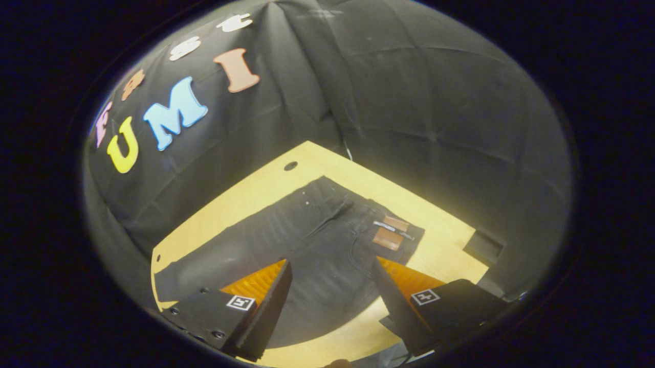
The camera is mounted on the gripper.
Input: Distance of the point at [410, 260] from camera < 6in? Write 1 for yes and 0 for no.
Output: 0
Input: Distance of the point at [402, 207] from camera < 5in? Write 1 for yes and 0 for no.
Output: 0
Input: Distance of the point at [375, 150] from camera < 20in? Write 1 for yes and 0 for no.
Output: 0
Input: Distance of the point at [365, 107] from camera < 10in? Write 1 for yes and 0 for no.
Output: 0
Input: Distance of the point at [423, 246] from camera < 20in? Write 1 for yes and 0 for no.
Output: 1
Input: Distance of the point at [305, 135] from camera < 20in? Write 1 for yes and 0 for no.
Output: 0
